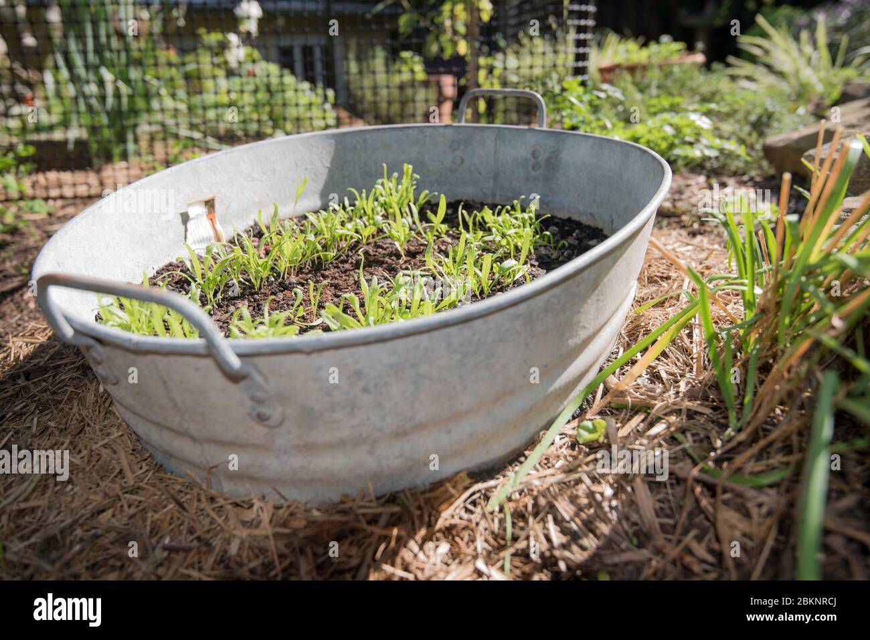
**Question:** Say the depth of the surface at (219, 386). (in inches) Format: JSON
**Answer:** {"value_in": 25.1}

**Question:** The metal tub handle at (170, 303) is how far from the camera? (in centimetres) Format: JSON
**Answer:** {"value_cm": 59.8}

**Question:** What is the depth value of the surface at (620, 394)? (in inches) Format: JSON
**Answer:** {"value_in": 33.0}

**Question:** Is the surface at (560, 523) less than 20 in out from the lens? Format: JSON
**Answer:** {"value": false}

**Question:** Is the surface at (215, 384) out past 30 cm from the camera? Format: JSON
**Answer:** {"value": true}

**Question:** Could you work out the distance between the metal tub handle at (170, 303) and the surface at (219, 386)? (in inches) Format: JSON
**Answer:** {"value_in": 3.2}

